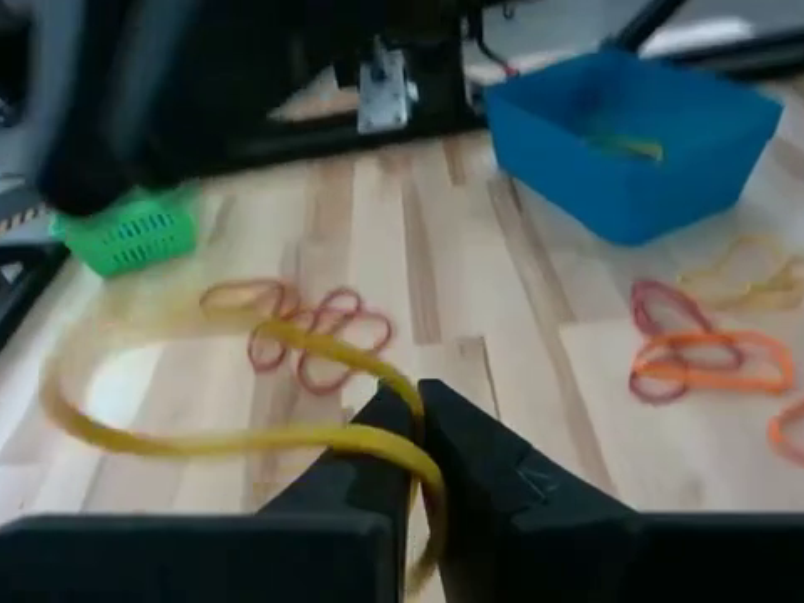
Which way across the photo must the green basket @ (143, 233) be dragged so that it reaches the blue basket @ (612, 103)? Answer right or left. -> right
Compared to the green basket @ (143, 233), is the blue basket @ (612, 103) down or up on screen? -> up
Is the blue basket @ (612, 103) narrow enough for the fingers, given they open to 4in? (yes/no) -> no
